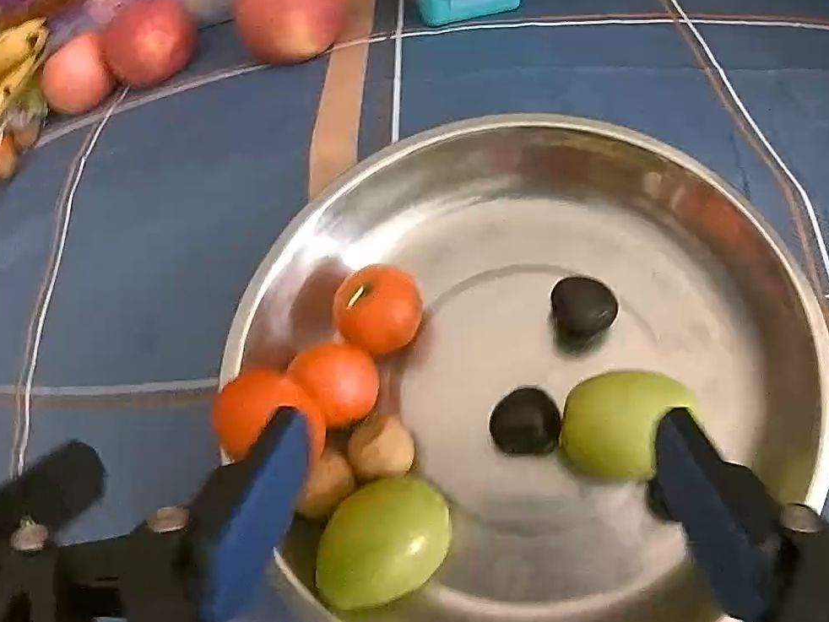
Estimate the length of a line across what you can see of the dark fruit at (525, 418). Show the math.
Real size ≈ 2.4 cm
Edge pixels: (525, 387), (525, 455)
Size in pixels = 455 - 387 = 68 px
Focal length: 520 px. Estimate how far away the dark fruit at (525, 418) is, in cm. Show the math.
Distance from the camera = focal length · real size / size in pixels = 520 · 2.4 / 68 = 18.4 cm
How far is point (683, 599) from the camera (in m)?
0.142
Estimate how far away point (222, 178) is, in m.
0.258
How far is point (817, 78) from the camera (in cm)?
27.5
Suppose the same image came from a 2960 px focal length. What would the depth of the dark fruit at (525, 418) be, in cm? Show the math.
Distance from the camera = focal length · real size / size in pixels = 2960 · 2.4 / 68 = 104.5 cm
